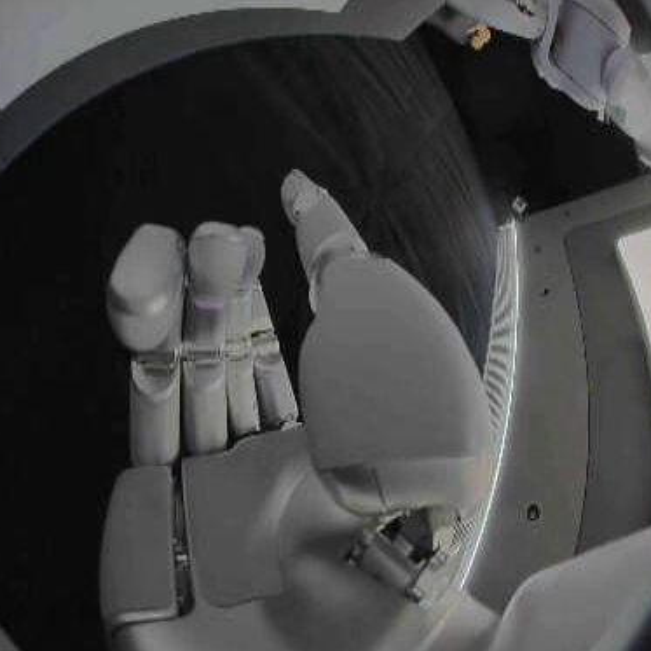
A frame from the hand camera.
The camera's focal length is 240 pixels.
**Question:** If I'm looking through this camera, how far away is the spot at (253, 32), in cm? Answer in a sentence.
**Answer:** The estimated depth of the spot at (253, 32) from the camera is 17.9 cm.

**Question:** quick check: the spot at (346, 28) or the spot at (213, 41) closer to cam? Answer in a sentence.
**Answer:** Out of the spot at (346, 28) and the spot at (213, 41), closest to the camera is the spot at (213, 41).

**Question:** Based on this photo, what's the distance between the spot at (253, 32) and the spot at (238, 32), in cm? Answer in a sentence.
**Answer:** The segment joining the spot at (253, 32) and the spot at (238, 32) has a length of 2.6 cm.

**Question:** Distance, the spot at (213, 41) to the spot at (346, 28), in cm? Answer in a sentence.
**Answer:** Measured in 3D, the distance from the spot at (213, 41) to the spot at (346, 28) is 28.6 cm.

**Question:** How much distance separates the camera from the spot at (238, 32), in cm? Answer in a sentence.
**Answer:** The camera sees the spot at (238, 32) at a depth of 16.4 cm.

